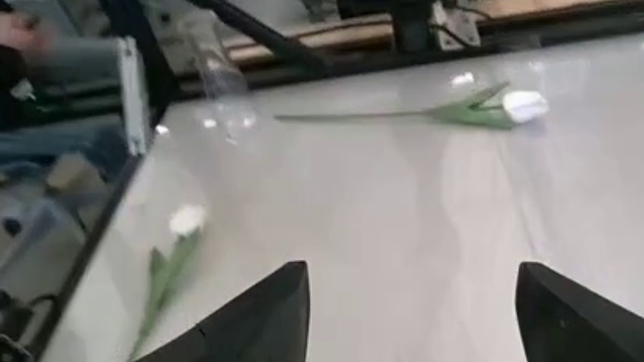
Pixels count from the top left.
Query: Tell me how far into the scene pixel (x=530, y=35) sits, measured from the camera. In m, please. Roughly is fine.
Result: 0.64 meters.
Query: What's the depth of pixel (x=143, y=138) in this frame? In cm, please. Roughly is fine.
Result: 68 centimeters.
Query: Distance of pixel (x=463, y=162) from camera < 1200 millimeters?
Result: Yes.
